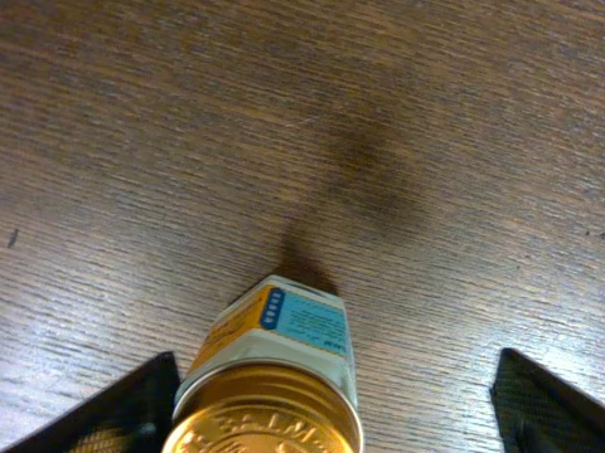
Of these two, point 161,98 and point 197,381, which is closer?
point 197,381

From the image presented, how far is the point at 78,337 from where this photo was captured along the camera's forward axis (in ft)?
0.450

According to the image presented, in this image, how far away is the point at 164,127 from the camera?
115 millimetres

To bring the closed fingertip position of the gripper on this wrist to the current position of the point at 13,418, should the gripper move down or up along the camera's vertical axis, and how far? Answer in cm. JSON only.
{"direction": "down", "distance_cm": 3.2}

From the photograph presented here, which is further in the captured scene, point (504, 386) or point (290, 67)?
point (290, 67)

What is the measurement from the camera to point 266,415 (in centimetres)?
7.7

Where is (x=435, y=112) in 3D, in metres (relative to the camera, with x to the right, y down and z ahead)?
(0.036, -0.031, 0.108)

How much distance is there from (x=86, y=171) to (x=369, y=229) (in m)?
0.082

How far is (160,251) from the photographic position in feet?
0.413

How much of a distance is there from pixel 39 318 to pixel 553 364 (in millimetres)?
166

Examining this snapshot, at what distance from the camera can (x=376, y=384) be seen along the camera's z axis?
134 mm

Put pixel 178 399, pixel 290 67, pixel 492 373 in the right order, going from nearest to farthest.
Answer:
1. pixel 178 399
2. pixel 290 67
3. pixel 492 373

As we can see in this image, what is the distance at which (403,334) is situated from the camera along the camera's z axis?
128mm

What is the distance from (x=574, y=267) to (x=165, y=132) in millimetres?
125

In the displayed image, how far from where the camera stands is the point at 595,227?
0.368 feet

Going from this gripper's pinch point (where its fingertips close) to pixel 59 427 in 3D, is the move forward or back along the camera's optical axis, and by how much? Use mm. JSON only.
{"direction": "back", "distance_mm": 29}

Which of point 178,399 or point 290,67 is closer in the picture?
point 178,399

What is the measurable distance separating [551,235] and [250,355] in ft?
0.302

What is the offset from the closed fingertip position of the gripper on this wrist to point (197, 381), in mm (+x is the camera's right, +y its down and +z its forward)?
(-29, -3, -10)

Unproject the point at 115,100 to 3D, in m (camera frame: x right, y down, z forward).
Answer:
(-0.050, -0.034, 0.114)

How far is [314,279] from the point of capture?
124mm

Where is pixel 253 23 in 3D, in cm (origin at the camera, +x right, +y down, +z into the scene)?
(-1.2, -5.2, 10.6)

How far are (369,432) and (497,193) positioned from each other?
9.2 centimetres

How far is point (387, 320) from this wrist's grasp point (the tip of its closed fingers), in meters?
0.037

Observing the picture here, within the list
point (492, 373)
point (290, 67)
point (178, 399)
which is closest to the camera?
point (178, 399)

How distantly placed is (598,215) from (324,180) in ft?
0.265

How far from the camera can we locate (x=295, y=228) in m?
0.120
